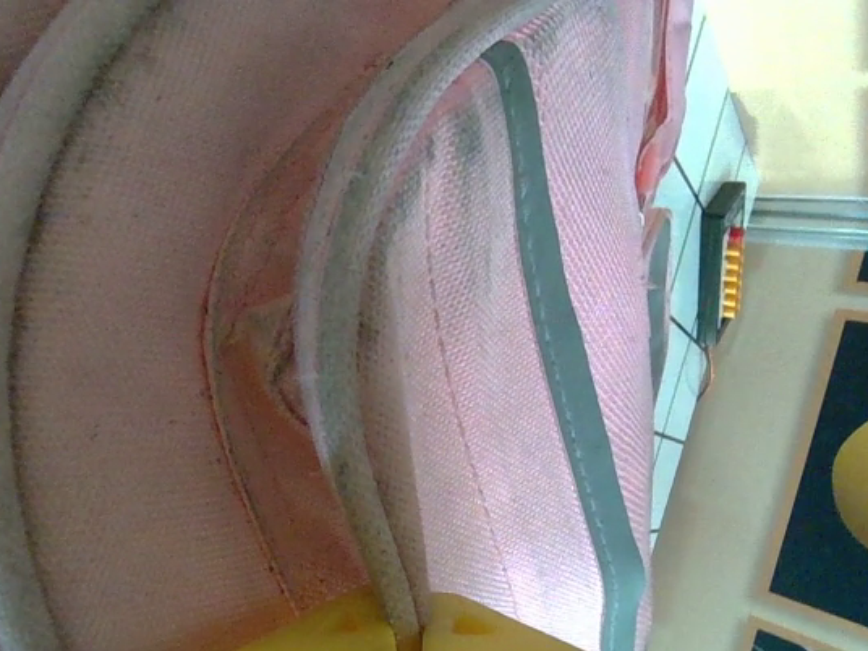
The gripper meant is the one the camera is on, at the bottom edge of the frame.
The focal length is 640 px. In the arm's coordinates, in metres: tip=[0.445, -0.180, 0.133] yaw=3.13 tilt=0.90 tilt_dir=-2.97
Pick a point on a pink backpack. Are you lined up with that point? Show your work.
Pink backpack: pixel (327, 311)
Spot straight below the gripper: (24, 427)
Gap right in the picture ≈ -0.011 m, after correcting for the viewing angle (in raw pixels, the point is right of the landing spot)
Gap up in the picture ≈ 0.049 m
Picture right, in the arm's axes = (cos(yaw), sin(yaw)) = (cos(3.13), sin(3.13)) = (-1.000, 0.012)
Picture up, in the arm's axes = (-sin(yaw), cos(yaw)) = (-0.012, -1.000)
Move = gap right × picture right + gap up × picture up = -0.011 × (-1.000, 0.012) + 0.049 × (-0.012, -1.000) = (0.010, -0.049) m
New position = tip + move = (0.445, -0.180) + (0.010, -0.049) = (0.455, -0.229) m
Length of the move = √(0.010² + (-0.049)²) = 0.050 m
Lined up (within 0.02 m)? 0.050 ≥ 0.02, so no
